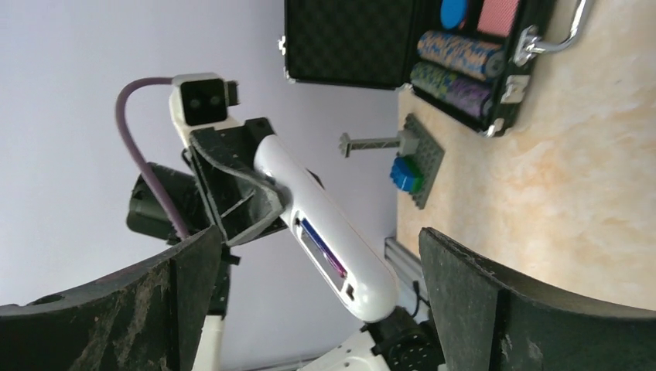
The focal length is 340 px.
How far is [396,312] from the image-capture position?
1.589ft

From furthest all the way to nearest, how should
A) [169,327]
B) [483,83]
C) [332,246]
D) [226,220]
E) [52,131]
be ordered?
[52,131]
[483,83]
[226,220]
[332,246]
[169,327]

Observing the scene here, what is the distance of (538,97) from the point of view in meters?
0.353

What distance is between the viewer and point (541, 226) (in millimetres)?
363

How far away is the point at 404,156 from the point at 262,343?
0.536 metres

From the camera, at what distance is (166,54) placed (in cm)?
60.3

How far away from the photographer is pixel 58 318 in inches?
2.24

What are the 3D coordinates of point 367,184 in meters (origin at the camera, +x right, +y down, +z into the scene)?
(0.087, -0.008, 0.752)

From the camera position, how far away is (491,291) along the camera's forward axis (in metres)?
0.085

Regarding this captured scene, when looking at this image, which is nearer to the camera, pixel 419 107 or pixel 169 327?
pixel 169 327

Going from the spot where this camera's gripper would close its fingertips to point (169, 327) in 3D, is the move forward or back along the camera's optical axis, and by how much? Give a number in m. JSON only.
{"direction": "back", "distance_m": 0.051}

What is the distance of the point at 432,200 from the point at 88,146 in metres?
0.626

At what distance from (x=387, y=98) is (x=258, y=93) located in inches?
10.65

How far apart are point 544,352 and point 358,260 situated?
0.113m

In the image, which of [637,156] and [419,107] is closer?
[637,156]

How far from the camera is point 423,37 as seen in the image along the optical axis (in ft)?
1.574

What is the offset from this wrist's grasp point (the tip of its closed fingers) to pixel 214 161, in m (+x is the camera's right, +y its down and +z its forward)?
(-0.081, -0.040, 0.102)

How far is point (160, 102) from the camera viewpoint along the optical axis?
618 mm

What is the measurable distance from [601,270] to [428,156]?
302 mm

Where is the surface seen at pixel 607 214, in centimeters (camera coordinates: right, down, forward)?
(24.8, 2.4, 29.4)

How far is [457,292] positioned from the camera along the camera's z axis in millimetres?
106

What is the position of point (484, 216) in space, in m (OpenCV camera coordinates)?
(0.212, 0.038, 0.451)

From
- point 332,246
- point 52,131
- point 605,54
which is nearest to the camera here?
point 332,246

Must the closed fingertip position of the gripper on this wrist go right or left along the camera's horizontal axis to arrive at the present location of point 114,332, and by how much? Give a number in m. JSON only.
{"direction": "left", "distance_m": 0.043}

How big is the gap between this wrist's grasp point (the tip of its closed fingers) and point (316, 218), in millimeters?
43

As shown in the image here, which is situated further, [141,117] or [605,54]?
[141,117]

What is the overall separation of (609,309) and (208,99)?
301 mm
